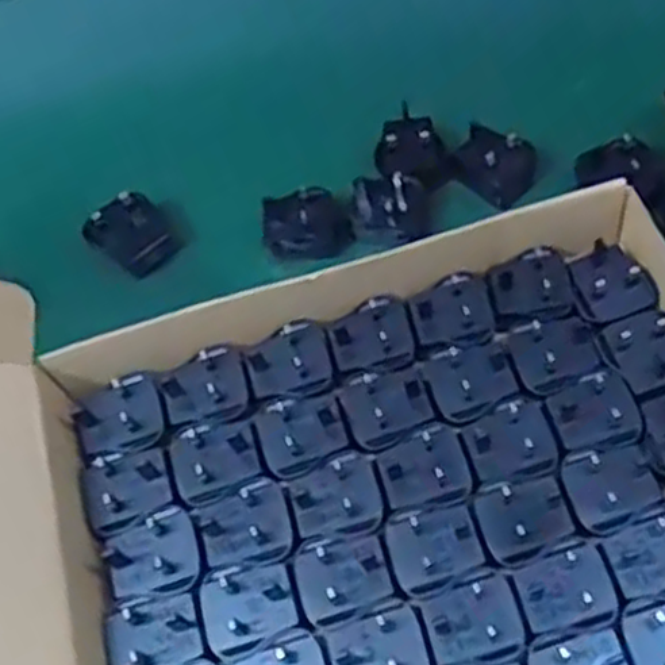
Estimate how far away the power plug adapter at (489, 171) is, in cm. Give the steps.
Endpoints: (458, 147), (531, 188)
Real size: about 5.6 cm
Apparent size = sqrt((531 - 458)^2 + (188 - 147)^2) = 84 px
Focal length: about 930 px
Distance = focal length * real size / apparent size = 930 * 5.6 / 84 = 62.0 cm
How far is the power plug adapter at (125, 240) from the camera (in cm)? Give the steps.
Endpoints: (103, 204), (163, 264)
Real size: about 5.7 cm
Apparent size = sqrt((163 - 103)^2 + (264 - 204)^2) = 85 px
Distance = focal length * real size / apparent size = 930 * 5.7 / 85 = 62.4 cm
